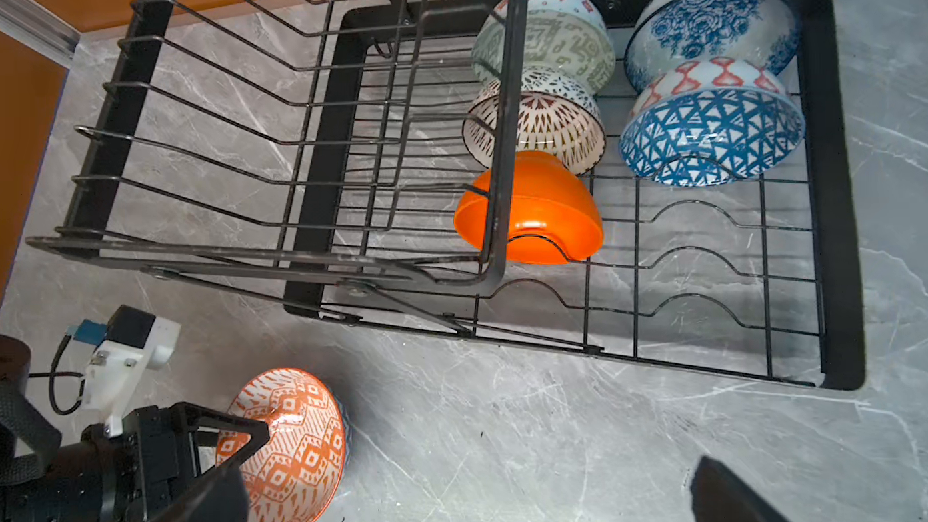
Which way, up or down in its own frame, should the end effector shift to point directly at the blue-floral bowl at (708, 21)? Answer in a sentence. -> For pointing at the blue-floral bowl at (708, 21), the required vertical shift in gripper coordinates is up.
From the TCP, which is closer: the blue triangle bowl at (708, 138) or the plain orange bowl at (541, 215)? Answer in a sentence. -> Checking the blue triangle bowl at (708, 138) against the plain orange bowl at (541, 215), the one nearer my gripper is the plain orange bowl.
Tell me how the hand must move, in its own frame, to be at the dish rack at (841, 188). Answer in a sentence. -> The hand-frame displacement from the fingertips to the dish rack at (841, 188) is 9.8 inches right, 0.9 inches down and 8.3 inches forward.
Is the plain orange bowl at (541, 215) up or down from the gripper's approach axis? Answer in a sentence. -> In the gripper's own frame, the vertical direction toward the plain orange bowl at (541, 215) is down.
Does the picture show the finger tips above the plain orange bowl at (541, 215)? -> No.
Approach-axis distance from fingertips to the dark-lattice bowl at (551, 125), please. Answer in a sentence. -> The forward distance from the fingertips along the gripper's axis to the dark-lattice bowl at (551, 125) is 10.6 inches.
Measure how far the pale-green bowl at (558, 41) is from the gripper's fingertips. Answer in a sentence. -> The gap between the jaw tips and the pale-green bowl at (558, 41) is about 12.0 inches.
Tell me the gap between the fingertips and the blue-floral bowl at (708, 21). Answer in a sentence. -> The separation between the fingertips and the blue-floral bowl at (708, 21) measures 13.7 inches.
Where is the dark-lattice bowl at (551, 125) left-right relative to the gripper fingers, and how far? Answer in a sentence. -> Taken left-right from the claw, the dark-lattice bowl at (551, 125) is located 2.6 inches right.
